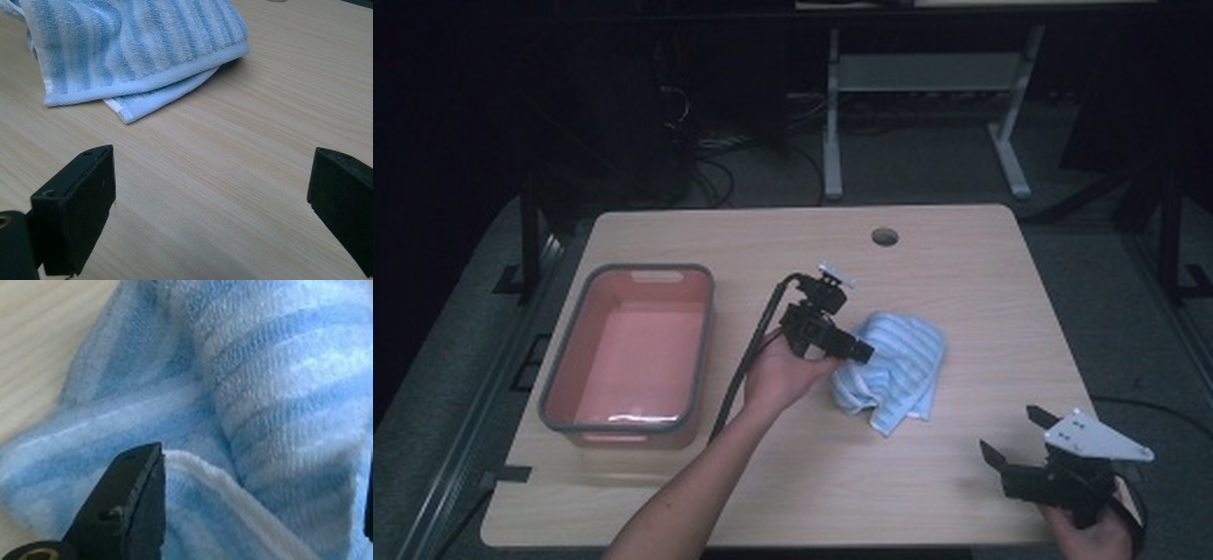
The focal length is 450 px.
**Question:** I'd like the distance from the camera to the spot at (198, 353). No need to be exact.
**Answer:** 14 centimetres.

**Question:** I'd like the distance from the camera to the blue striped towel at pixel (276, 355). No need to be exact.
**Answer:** 12 centimetres.

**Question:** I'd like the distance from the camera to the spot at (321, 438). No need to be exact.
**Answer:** 10 centimetres.

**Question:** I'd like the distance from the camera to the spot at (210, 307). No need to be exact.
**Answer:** 14 centimetres.

